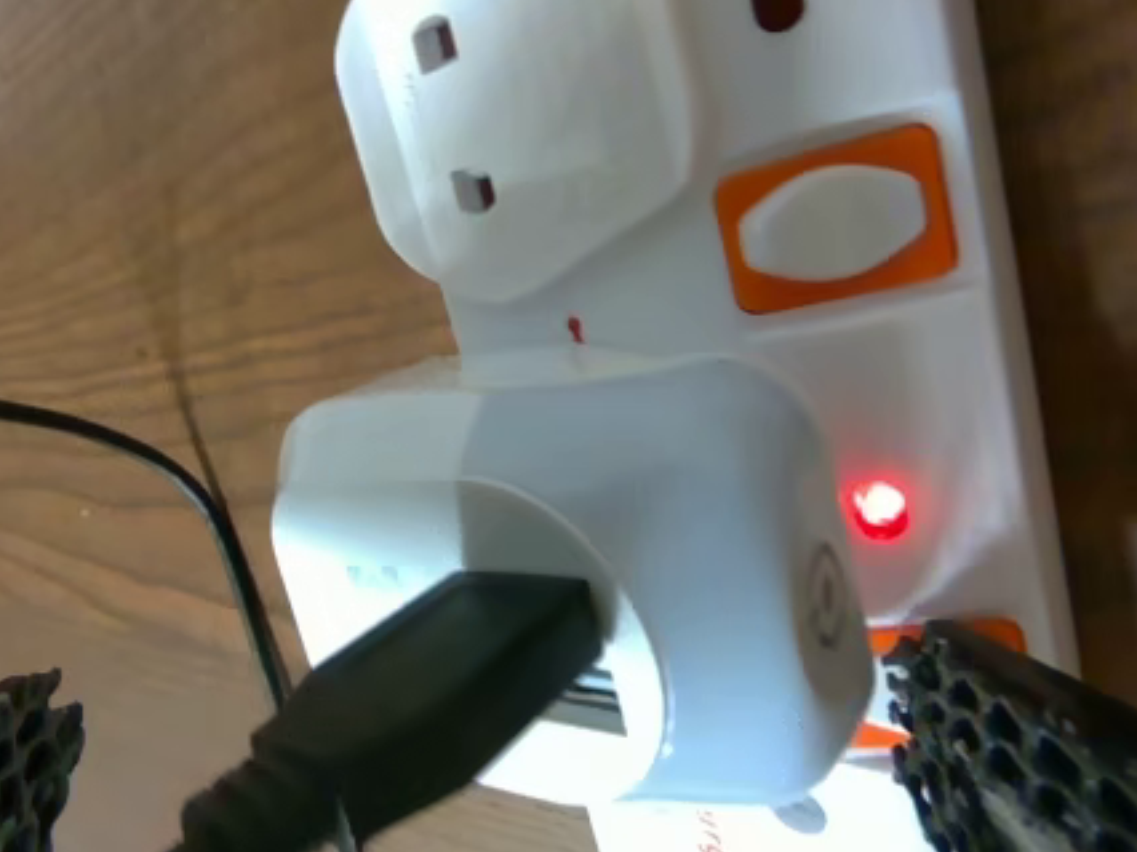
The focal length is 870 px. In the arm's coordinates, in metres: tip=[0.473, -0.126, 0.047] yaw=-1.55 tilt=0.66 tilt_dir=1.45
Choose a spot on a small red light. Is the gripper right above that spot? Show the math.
Small red light: at (879, 500)
Spot straight below the gripper: (684, 516)
Offset right in the image: about 0.032 m
Offset up in the image: about 0.022 m
Image right, in the arm's axes = (cos(yaw), sin(yaw)) = (cos(-1.55), sin(-1.55)) = (0.021, -1.000)
Image up, in the arm's axes = (-sin(yaw), cos(yaw)) = (1.000, 0.021)
Move = offset right * image right + offset up * image up = 0.032 * (0.021, -1.000) + 0.022 * (1.000, 0.021) = (0.023, -0.032) m
Target = tip + move = (0.473, -0.126) + (0.023, -0.032) = (0.496, -0.158) m
Distance to move = sqrt(0.023^2 + (-0.032)^2) = 0.039 m
Lined up (within 0.02 m)? 0.039 >= 0.02, so no
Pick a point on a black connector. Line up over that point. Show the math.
Black connector: at (412, 709)
Spot straight below the gripper: (684, 516)
Offset right in the image: about 0.013 m, after correcting for the viewing angle (in raw pixels, the point is left of the landing spot)
Offset up in the image: about 0.022 m, after correcting for the viewing angle (in raw pixels, the point is below the landing spot)
Image right, in the arm's axes = (cos(yaw), sin(yaw)) = (cos(-1.55), sin(-1.55)) = (0.021, -1.000)
Image up, in the arm's axes = (-sin(yaw), cos(yaw)) = (1.000, 0.021)
Move = offset right * image right + offset up * image up = 0.013 * (0.021, -1.000) + 0.022 * (1.000, 0.021) = (0.022, -0.013) m
Target = tip + move = (0.473, -0.126) + (0.022, -0.013) = (0.495, -0.139) m
Distance to move = sqrt(0.022^2 + (-0.013)^2) = 0.026 m
Lined up before moving (within 0.02 m)? 0.026 >= 0.02, so no
